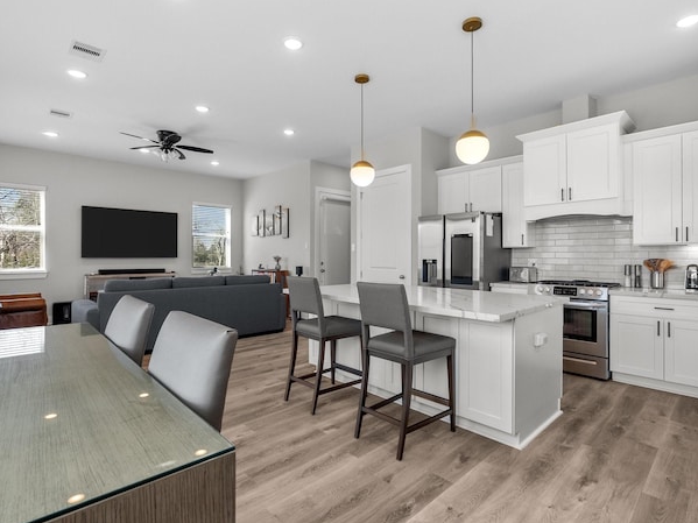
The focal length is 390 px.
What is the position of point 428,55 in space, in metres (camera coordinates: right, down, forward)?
(0.66, -1.72, 3.22)

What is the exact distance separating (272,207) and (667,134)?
6.04 meters

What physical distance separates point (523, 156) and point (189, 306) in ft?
13.7

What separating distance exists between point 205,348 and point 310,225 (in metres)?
5.75

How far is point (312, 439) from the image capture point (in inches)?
95.7

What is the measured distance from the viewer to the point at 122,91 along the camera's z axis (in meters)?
3.96

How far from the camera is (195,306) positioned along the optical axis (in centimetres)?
468

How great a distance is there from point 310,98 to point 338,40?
46.1 inches

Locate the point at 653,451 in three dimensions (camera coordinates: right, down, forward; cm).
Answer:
(178, 111, 229)

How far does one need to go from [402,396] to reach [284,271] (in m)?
5.13

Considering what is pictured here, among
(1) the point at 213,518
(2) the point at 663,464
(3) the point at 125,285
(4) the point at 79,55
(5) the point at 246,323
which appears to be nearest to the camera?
(1) the point at 213,518

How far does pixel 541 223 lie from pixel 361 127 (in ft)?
8.10

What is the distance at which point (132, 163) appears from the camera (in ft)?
23.2

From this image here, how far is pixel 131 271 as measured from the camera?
6.94 metres

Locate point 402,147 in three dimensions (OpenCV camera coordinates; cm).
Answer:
(71, -153, 519)

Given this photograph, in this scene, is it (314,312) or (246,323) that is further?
(246,323)

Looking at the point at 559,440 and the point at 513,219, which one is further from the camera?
the point at 513,219

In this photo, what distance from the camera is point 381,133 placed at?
5.22 meters

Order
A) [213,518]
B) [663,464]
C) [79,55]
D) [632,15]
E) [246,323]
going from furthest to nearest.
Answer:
[246,323] > [79,55] > [632,15] > [663,464] > [213,518]

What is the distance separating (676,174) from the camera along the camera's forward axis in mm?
3402

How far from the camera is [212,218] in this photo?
8197 millimetres

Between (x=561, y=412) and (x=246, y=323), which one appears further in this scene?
(x=246, y=323)

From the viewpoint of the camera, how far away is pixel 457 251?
4525 mm
